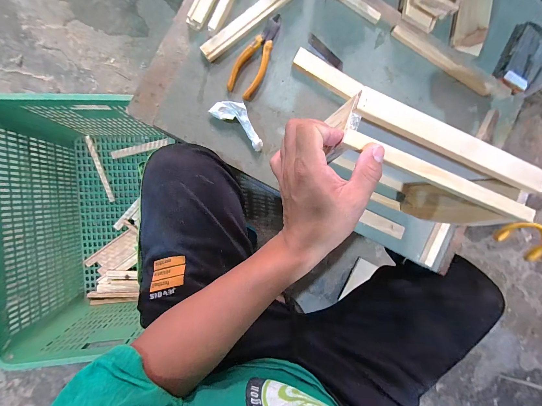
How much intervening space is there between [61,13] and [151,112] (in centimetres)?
77.7

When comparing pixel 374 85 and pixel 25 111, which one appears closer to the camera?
pixel 374 85

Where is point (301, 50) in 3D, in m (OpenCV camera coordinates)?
(0.054, -0.269, 0.420)

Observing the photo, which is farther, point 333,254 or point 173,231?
point 333,254

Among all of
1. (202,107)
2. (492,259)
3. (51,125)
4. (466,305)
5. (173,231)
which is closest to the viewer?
(173,231)

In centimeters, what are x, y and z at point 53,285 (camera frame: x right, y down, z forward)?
(-62.8, 23.7, 68.5)

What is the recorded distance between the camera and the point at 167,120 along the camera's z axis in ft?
1.31

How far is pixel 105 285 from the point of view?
800mm

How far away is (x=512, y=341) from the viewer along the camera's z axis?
1.05 metres

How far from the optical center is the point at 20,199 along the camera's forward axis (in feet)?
1.94

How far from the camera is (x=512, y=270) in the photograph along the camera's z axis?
1059 mm

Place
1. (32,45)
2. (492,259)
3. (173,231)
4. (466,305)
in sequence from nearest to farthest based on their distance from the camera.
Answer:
(173,231) < (466,305) < (32,45) < (492,259)

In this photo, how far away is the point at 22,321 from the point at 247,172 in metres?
0.70

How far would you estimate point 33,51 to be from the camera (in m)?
0.78

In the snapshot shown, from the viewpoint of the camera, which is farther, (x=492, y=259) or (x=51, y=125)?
(x=492, y=259)

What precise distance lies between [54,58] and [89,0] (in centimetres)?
23.4

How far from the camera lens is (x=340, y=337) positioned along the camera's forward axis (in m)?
0.44

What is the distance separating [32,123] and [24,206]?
221 millimetres

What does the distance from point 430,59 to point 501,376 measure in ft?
4.63

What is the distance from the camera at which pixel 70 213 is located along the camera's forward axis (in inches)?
29.80

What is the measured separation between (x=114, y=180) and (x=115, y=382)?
75.4 centimetres

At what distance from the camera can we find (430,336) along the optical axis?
1.434 feet

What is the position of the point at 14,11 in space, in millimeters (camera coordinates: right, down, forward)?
(-831, -623, 770)
